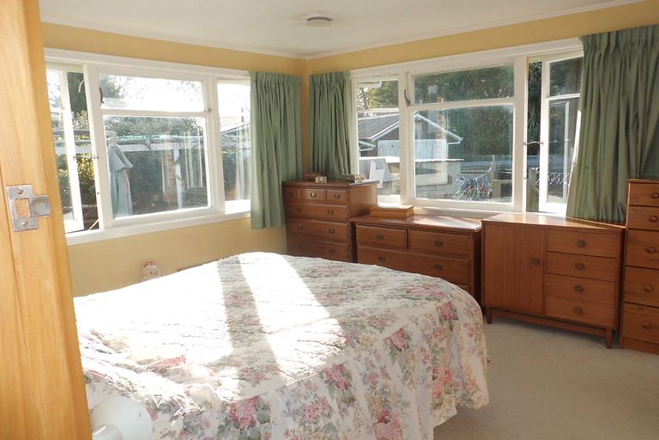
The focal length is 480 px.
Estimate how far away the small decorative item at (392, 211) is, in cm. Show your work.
Edges: (370, 211), (414, 212)
Real span ≈ 41.9 cm
Apparent span = √((414 − 370)² + (212 − 211)²) = 44 px
Depth = focal length × real span ÷ apparent span = 480 × 41.9 ÷ 44 = 457.1 cm
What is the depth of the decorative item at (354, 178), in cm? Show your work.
Edges: (342, 178), (364, 178)
Real span ≈ 22.6 cm
Apparent span = 364 − 342 = 22 px
Depth = focal length × real span ÷ apparent span = 480 × 22.6 ÷ 22 = 493.1 cm
